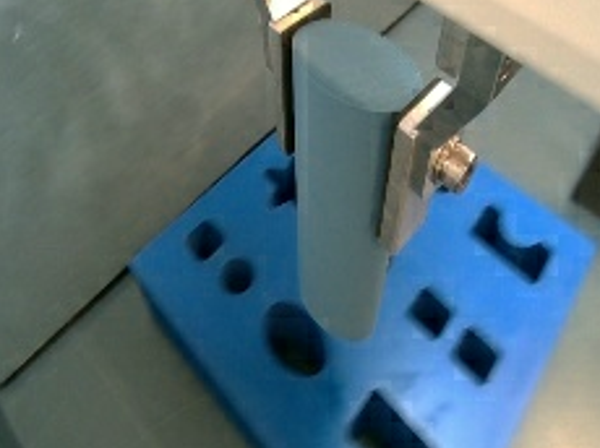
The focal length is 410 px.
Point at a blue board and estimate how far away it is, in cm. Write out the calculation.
Pixel: (395, 441)
Edges: (258, 446), (535, 204)
Apparent size = √((535 - 258)² + (446 - 204)²) = 368 px
Physical size ≈ 23.8 cm
Depth = focal length · physical size / apparent size = 410 · 23.8 / 368 = 26.5 cm
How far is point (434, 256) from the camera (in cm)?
28.2
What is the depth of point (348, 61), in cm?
12.3
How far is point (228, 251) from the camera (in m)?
0.280
